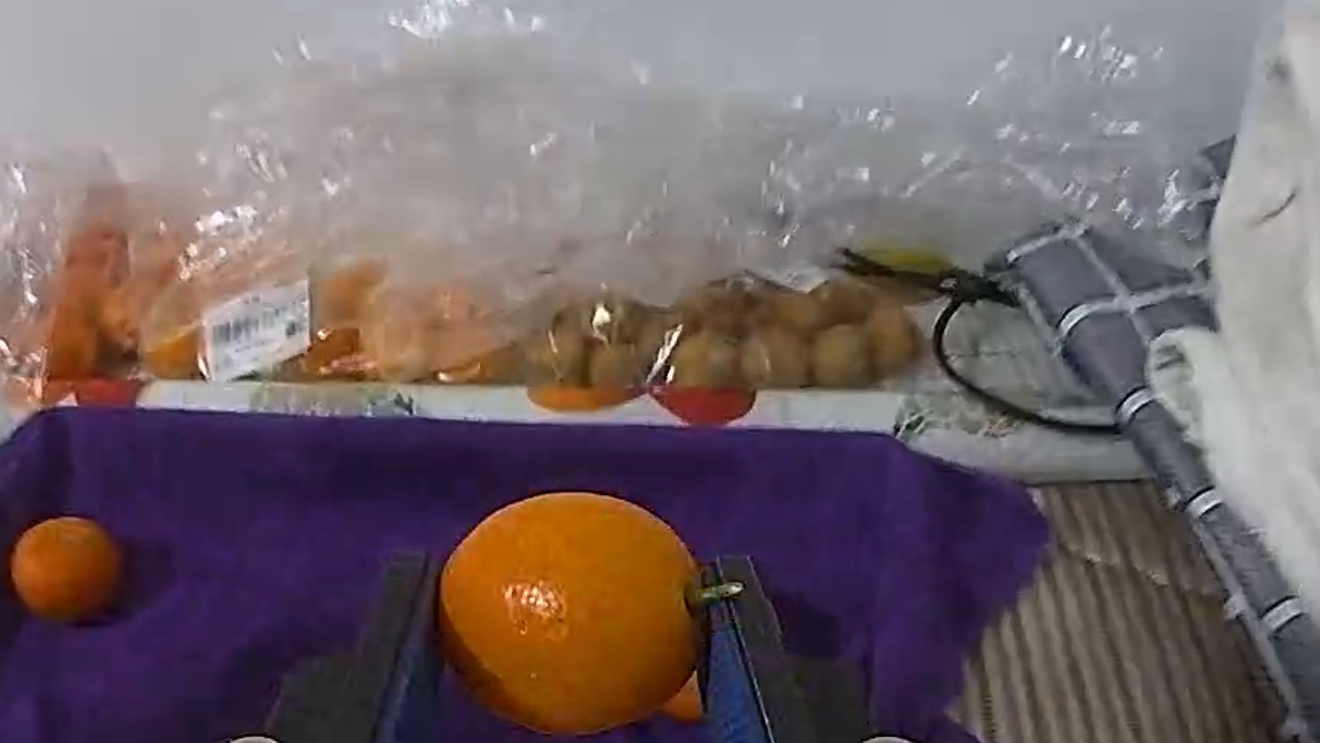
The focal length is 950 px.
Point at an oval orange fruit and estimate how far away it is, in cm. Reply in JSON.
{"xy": [564, 595], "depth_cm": 10.5}
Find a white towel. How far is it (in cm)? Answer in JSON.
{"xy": [1319, 408], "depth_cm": 21.0}
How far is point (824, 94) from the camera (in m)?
0.32
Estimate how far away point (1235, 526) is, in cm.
21.9
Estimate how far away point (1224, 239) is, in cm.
29.2
